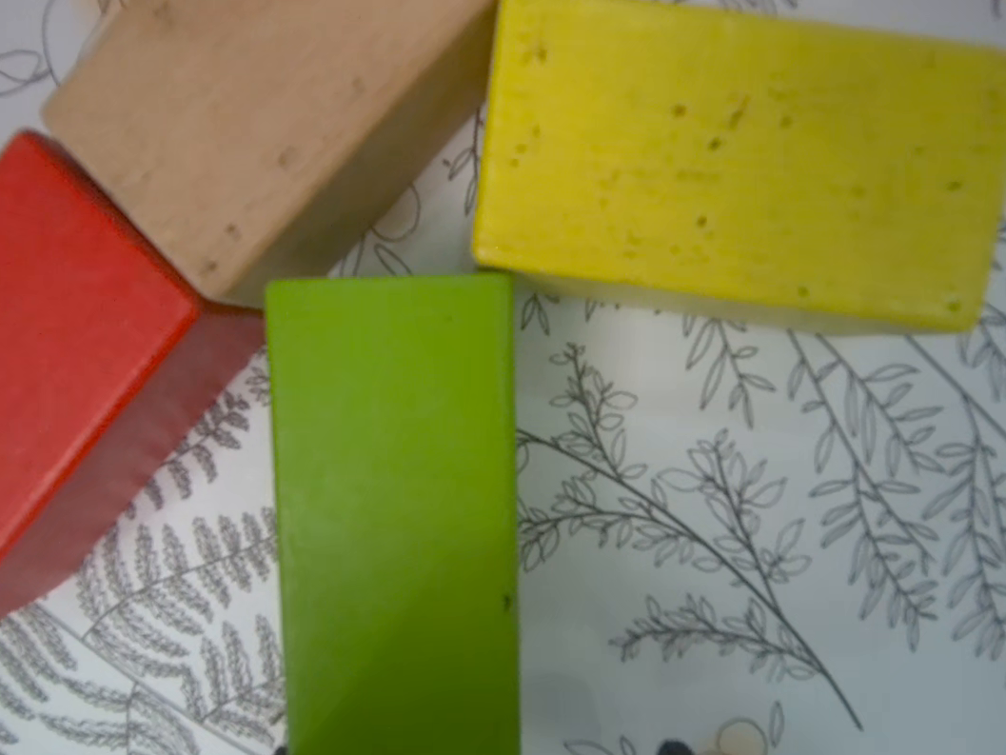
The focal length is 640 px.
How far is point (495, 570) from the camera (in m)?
0.076
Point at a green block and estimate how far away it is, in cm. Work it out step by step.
Pixel: (395, 523)
Edges: (276, 538), (517, 534)
Span in pixels = sqrt((517 - 276)**2 + (538 - 534)**2) = 241 px
Physical span ~ 2.9 cm
Depth = focal length * physical span / span in pixels = 640 * 2.9 / 241 = 7.7 cm
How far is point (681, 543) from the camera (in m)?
0.107
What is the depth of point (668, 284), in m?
0.074
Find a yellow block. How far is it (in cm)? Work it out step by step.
Pixel: (747, 157)
Edges: (484, 130), (1005, 203)
Span in pixels = sqrt((1005 - 484)**2 + (203 - 130)**2) = 526 px
Physical span ~ 6.0 cm
Depth = focal length * physical span / span in pixels = 640 * 6.0 / 526 = 7.3 cm
